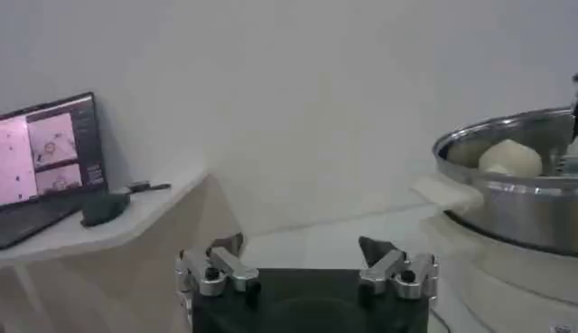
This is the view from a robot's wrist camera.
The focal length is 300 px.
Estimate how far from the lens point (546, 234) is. 27.0 centimetres
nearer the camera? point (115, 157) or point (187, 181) point (187, 181)
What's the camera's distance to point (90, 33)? 71.4 centimetres
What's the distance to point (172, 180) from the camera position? 69.5 centimetres
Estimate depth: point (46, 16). 72.0 centimetres
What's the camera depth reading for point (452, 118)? 65.6 centimetres
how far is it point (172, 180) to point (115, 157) 21.7 centimetres
